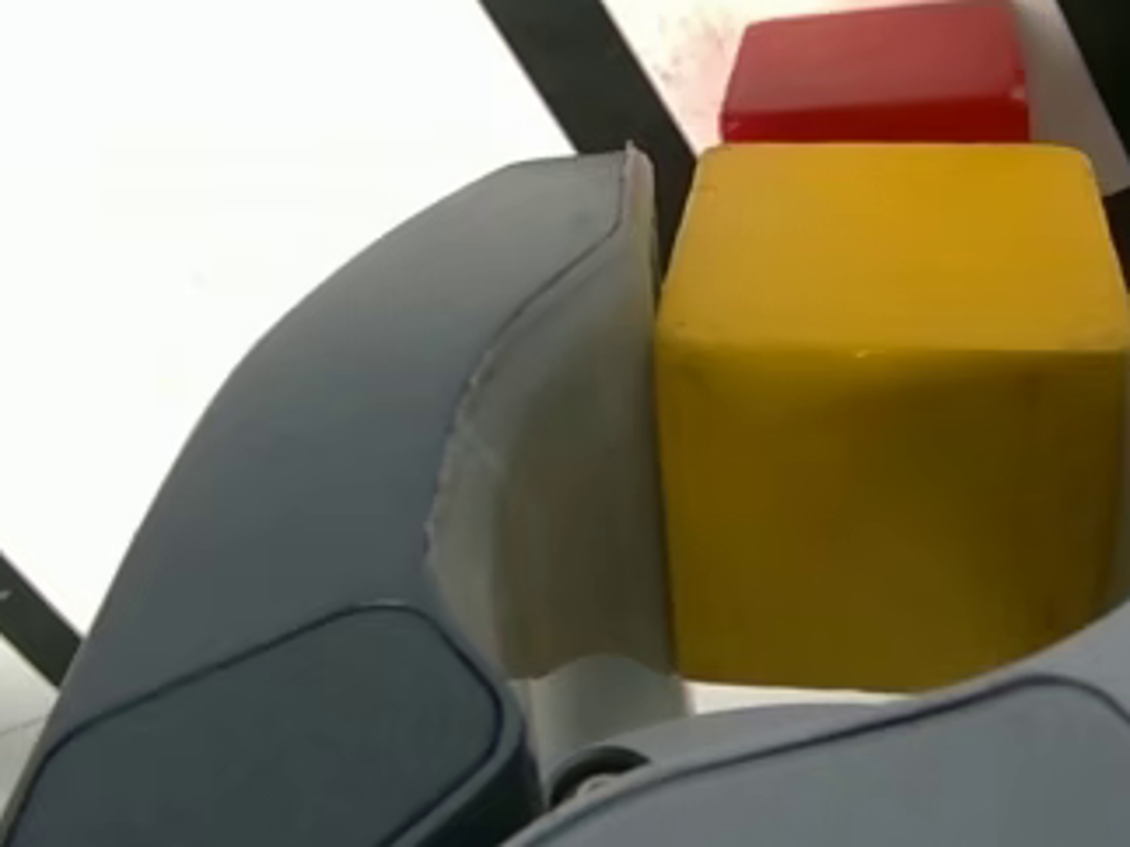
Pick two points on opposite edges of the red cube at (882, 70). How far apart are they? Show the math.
Actual size ≈ 4.1 cm
Edges: (732, 70), (1026, 70)
Size in pixels = 1026 - 732 = 294 px
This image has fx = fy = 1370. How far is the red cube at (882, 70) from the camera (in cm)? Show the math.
Distance from the camera = focal length × actual size / size in pixels = 1370 × 4.1 / 294 = 19.1 cm
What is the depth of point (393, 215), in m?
0.242
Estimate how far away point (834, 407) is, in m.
0.111
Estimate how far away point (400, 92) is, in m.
0.230
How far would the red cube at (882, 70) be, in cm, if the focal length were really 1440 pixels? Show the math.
Distance from the camera = focal length × actual size / size in pixels = 1440 × 4.1 / 294 = 20.1 cm
